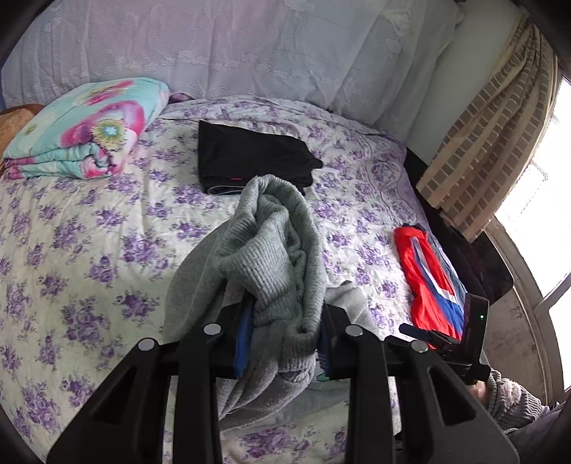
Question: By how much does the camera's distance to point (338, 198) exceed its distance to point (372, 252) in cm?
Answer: 10.7 centimetres

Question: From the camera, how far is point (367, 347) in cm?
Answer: 6.5 centimetres

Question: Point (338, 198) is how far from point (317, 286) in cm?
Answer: 54.7 centimetres

